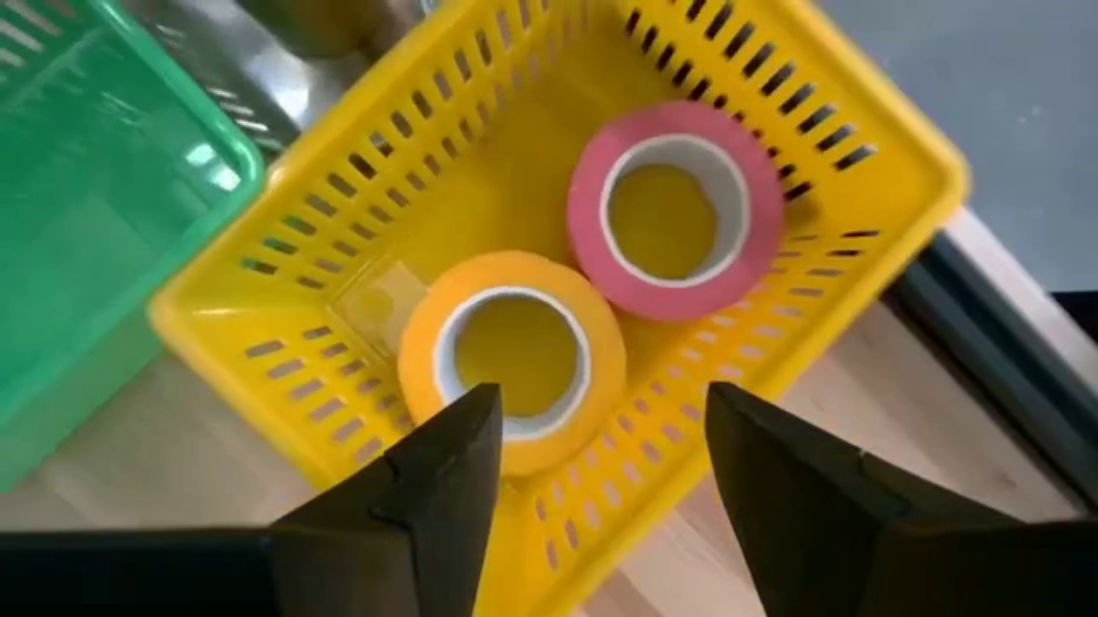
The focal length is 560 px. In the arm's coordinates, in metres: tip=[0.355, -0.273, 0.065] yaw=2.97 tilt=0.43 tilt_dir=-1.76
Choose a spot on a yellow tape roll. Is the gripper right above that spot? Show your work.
Yellow tape roll: at (512, 357)
Spot straight below the gripper: (600, 390)
Gap right in the image ≈ -0.025 m
Gap up in the image ≈ 0.009 m
Image right, in the arm's axes = (cos(yaw), sin(yaw)) = (cos(2.97), sin(2.97)) = (-0.985, 0.171)
Image up, in the arm's axes = (-sin(yaw), cos(yaw)) = (-0.171, -0.985)
Move = gap right × image right + gap up × image up = -0.025 × (-0.985, 0.171) + 0.009 × (-0.171, -0.985) = (0.023, -0.013) m
Goal = tip + move = (0.355, -0.273) + (0.023, -0.013) = (0.378, -0.286) m
Length of the move = √(0.023² + (-0.013)²) = 0.026 m
Lined up (within 0.02 m)? 0.026 ≥ 0.02, so no
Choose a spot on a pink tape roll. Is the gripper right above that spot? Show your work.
Pink tape roll: at (675, 204)
Spot straight below the gripper: (600, 390)
Gap right in the image ≈ 0.026 m
Gap up in the image ≈ 0.057 m
Image right, in the arm's axes = (cos(yaw), sin(yaw)) = (cos(2.97), sin(2.97)) = (-0.985, 0.171)
Image up, in the arm's axes = (-sin(yaw), cos(yaw)) = (-0.171, -0.985)
Move = gap right × image right + gap up × image up = 0.026 × (-0.985, 0.171) + 0.057 × (-0.171, -0.985) = (-0.035, -0.052) m
Goal = tip + move = (0.355, -0.273) + (-0.035, -0.052) = (0.320, -0.325) m
Length of the move = √((-0.035)² + (-0.052)²) = 0.063 m
Lined up (within 0.02 m)? 0.063 ≥ 0.02, so no
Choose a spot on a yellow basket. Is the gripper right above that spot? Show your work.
Yellow basket: at (309, 257)
Spot straight below the gripper: (600, 390)
Gap right in the image ≈ -0.077 m
Gap up in the image ≈ 0.035 m
Image right, in the arm's axes = (cos(yaw), sin(yaw)) = (cos(2.97), sin(2.97)) = (-0.985, 0.171)
Image up, in the arm's axes = (-sin(yaw), cos(yaw)) = (-0.171, -0.985)
Move = gap right × image right + gap up × image up = -0.077 × (-0.985, 0.171) + 0.035 × (-0.171, -0.985) = (0.070, -0.048) m
Goal = tip + move = (0.355, -0.273) + (0.070, -0.048) = (0.425, -0.321) m
Length of the move = √(0.070² + (-0.048)²) = 0.085 m
Lined up (within 0.02 m)? 0.085 ≥ 0.02, so no
